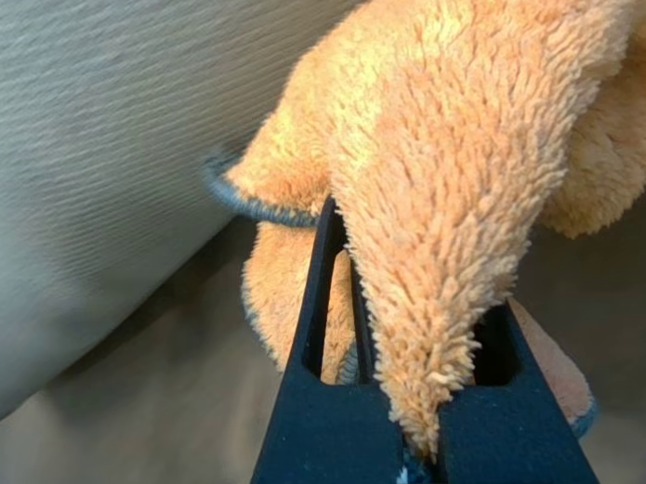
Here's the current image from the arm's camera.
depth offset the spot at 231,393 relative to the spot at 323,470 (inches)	11
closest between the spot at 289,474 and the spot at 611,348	spot at 289,474
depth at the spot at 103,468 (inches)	18
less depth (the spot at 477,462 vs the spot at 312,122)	spot at 477,462
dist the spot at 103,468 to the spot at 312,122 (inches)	17
